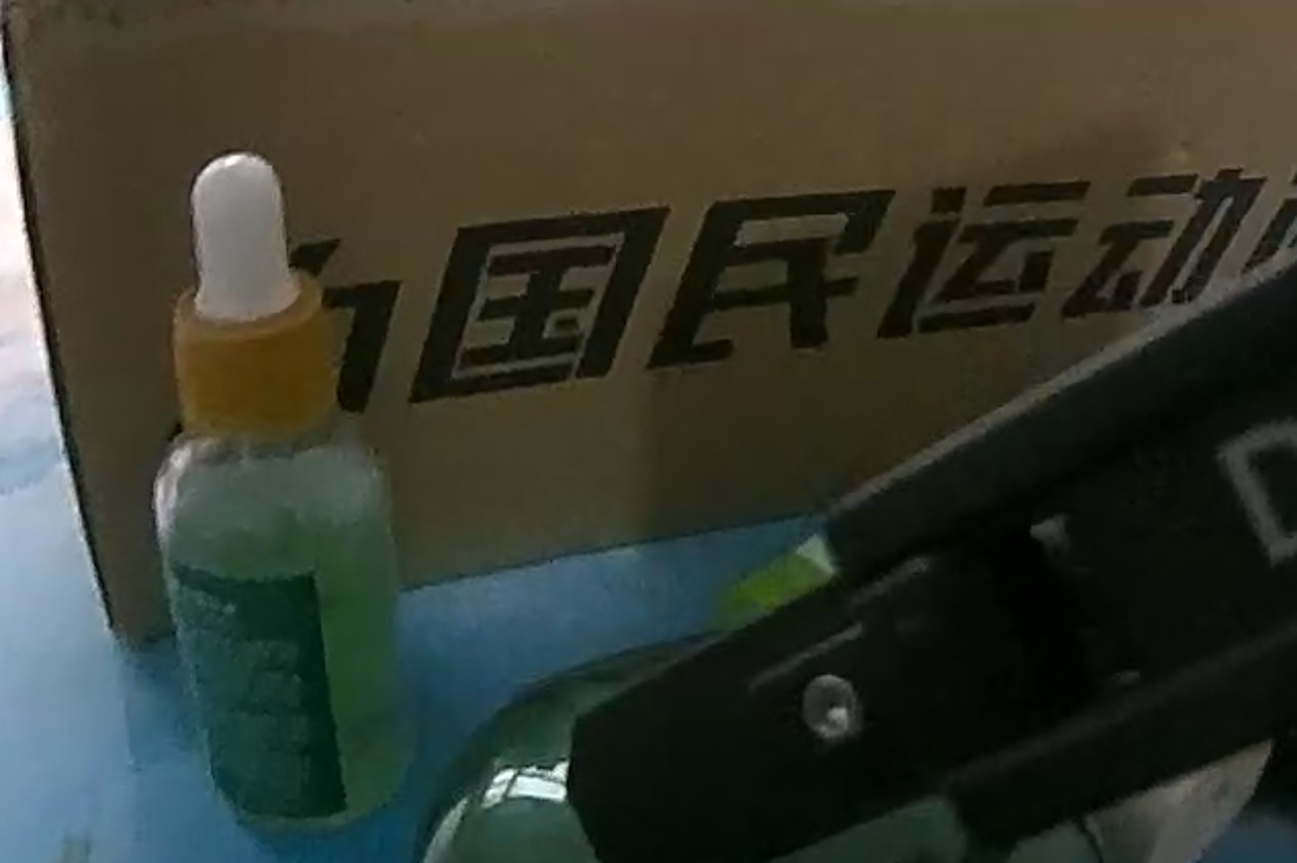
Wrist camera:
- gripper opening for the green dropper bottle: 1.2 inches
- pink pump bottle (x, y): pink pump bottle not found
